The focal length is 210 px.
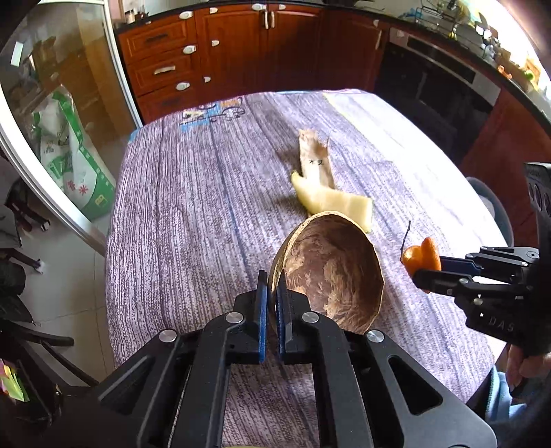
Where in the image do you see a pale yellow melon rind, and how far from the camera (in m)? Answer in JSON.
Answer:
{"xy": [330, 202], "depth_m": 0.216}

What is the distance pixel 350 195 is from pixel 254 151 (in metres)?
0.141

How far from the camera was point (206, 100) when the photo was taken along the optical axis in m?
1.118

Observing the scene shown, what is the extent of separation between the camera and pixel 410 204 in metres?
0.236

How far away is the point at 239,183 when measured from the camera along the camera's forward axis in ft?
0.795

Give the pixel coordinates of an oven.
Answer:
(437,79)

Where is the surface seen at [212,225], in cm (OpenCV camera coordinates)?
(-5.8, 0.2, 21.2)

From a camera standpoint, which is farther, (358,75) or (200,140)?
(358,75)

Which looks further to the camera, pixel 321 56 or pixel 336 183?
pixel 321 56

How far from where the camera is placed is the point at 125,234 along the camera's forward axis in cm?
20.7

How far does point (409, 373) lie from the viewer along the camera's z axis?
0.043 m

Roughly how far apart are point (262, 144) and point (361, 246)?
0.667 feet

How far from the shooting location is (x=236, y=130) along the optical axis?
1.009 feet

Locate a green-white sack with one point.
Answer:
(75,161)

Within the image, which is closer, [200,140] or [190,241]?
[190,241]

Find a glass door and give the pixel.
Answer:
[62,103]

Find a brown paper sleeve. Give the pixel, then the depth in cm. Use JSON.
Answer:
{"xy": [315, 159], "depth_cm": 25.4}

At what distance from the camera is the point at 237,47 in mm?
890

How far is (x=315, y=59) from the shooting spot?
1.083m

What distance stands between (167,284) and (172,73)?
122.7 centimetres

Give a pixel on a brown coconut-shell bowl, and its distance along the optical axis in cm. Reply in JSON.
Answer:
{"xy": [338, 272], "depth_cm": 15.9}

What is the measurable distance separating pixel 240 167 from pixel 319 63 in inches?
54.87

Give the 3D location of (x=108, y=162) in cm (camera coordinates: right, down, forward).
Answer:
(-78.4, -29.7, 78.2)
